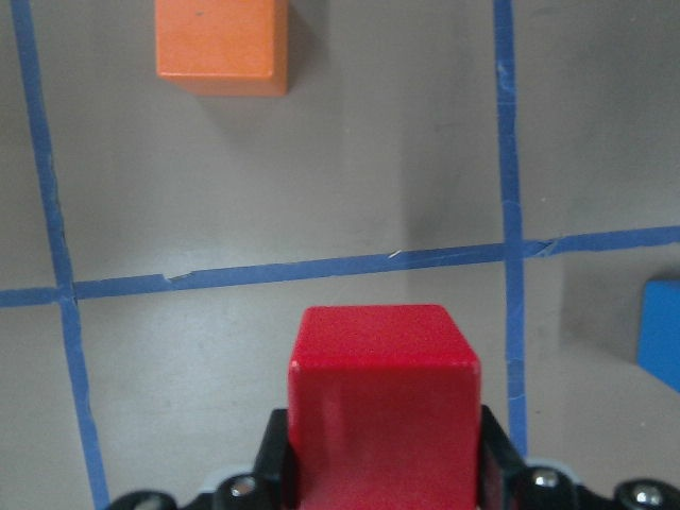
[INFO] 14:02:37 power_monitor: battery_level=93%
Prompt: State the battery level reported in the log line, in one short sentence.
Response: The battery level is 93%.

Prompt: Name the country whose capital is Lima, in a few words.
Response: Peru

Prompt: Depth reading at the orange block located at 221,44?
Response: Its depth is about 8.0 inches.

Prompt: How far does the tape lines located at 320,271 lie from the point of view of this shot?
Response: 10.6 inches or so.

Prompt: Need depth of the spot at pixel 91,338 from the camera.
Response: Depth: 10.8 inches.

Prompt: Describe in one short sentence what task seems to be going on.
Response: The gripper seems to be picking up or placing a red block on a surface marked with blue tape.

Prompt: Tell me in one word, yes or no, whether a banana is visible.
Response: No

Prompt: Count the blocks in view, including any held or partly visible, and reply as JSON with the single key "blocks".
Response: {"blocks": 3}

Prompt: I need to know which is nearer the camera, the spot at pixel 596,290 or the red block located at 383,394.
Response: The red block located at 383,394.

